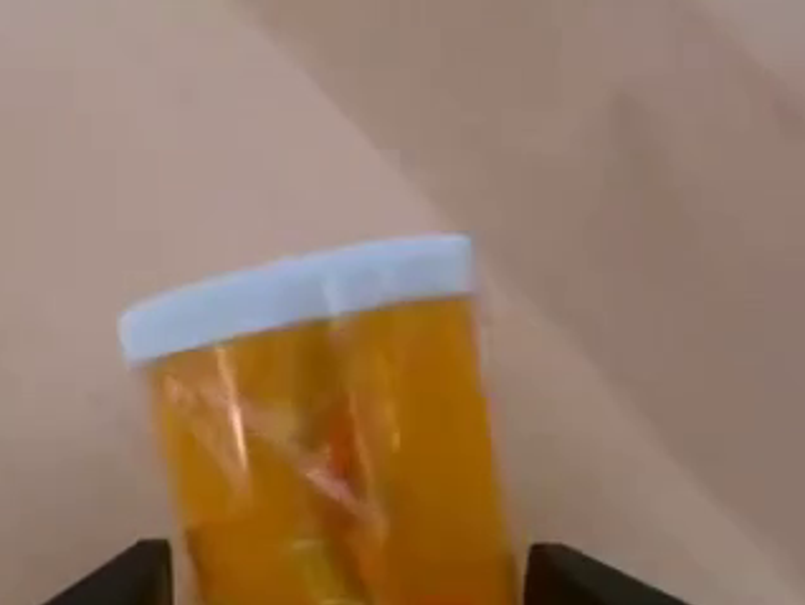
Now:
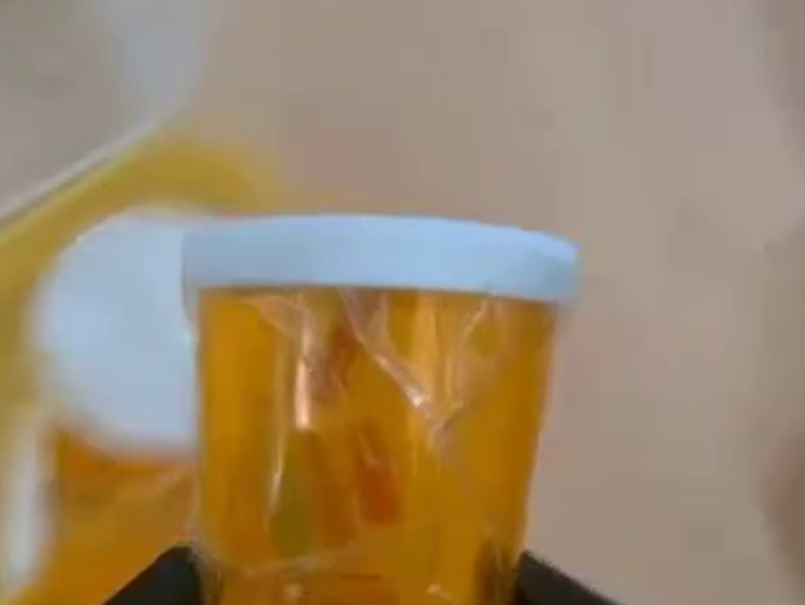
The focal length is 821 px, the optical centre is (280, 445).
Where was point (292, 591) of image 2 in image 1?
moved
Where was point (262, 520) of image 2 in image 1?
moved
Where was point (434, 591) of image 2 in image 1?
moved
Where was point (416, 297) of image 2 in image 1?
moved
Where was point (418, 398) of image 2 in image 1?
moved
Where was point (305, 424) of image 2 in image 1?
moved
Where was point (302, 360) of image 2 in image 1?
moved
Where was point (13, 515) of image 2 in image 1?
out of view
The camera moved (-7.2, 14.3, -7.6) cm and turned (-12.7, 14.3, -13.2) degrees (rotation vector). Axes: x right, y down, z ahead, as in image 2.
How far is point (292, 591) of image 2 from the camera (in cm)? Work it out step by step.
Same point in image 1: it moved, so can't triangulate
Estimated depth: about 8.2 cm
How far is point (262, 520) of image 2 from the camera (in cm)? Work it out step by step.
Same point in image 1: it moved, so can't triangulate
Estimated depth: about 8.2 cm
